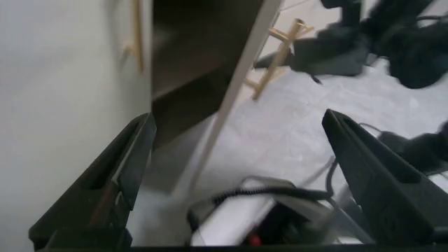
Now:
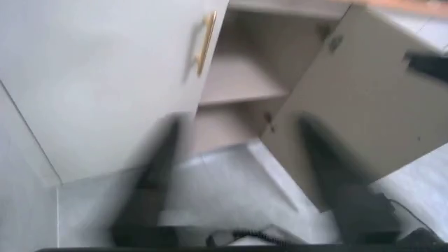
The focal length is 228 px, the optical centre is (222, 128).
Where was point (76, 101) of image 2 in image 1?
out of view
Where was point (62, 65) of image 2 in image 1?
out of view
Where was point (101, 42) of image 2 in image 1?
out of view
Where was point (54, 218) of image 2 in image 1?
out of view
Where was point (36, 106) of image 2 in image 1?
out of view
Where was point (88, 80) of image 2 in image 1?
out of view
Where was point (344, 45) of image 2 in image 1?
out of view
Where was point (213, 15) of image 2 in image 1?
out of view
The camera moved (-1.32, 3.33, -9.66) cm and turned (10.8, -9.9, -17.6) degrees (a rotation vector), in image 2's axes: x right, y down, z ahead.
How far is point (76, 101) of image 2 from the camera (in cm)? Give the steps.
Same point in image 1: out of view, so can't triangulate
Depth ≈ 45.0 cm
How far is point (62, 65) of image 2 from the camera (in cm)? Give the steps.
Same point in image 1: out of view, so can't triangulate
Depth ≈ 36.7 cm
